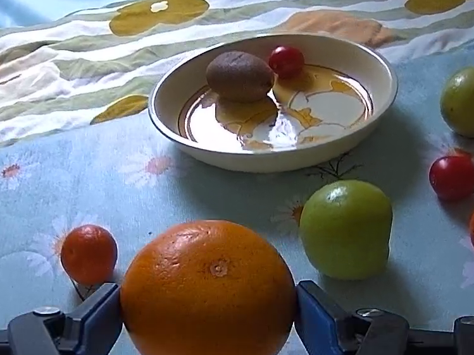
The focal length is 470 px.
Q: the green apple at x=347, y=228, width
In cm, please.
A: Around 4.9cm
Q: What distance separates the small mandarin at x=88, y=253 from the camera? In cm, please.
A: Around 27.3cm
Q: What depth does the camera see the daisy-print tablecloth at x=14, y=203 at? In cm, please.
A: Around 36.9cm
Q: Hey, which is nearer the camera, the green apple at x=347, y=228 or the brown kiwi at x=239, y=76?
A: The green apple
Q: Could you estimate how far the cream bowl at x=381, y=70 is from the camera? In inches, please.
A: Around 14.3in
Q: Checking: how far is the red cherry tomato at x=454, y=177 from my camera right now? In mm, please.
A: Around 271mm
